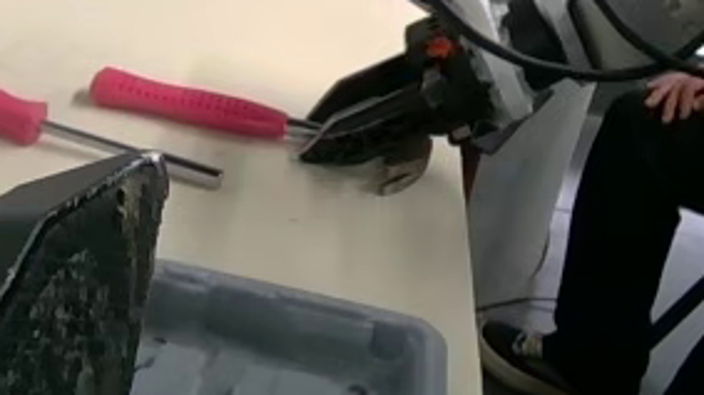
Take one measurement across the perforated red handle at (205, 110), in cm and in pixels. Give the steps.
Actual size ≈ 10.2 cm
Endpoints: (93, 83), (284, 129)
Size in pixels = sqrt((284 - 93)^2 + (129 - 83)^2) = 196 px
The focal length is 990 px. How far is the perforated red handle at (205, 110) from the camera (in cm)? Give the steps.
Distance from the camera = focal length * actual size / size in pixels = 990 * 10.2 / 196 = 51.5 cm
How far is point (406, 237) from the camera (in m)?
0.443
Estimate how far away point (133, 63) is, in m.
0.558
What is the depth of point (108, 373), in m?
0.085
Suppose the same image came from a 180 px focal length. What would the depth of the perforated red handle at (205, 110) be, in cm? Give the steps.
Distance from the camera = focal length * actual size / size in pixels = 180 * 10.2 / 196 = 9.4 cm
